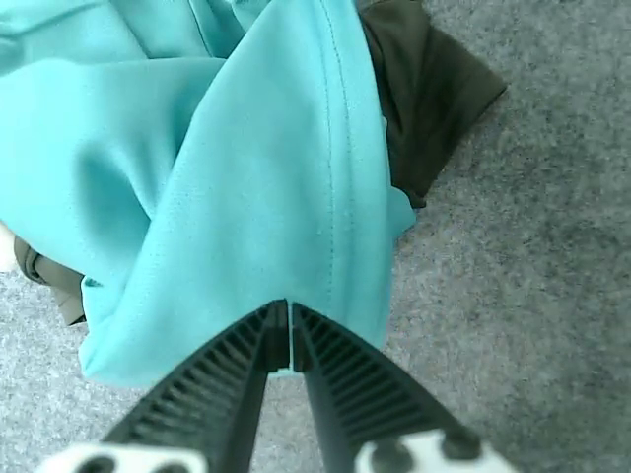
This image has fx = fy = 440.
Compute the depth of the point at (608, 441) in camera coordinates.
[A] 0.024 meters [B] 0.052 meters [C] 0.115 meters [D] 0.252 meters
[D] 0.252 meters
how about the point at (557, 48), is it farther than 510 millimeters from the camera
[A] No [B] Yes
[A] No
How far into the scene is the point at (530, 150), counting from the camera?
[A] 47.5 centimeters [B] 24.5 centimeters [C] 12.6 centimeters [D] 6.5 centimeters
[B] 24.5 centimeters
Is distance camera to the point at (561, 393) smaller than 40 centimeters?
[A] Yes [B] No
[A] Yes
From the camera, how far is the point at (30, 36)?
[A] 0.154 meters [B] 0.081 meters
[A] 0.154 meters
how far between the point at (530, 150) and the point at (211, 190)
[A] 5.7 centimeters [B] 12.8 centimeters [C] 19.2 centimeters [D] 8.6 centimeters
[C] 19.2 centimeters
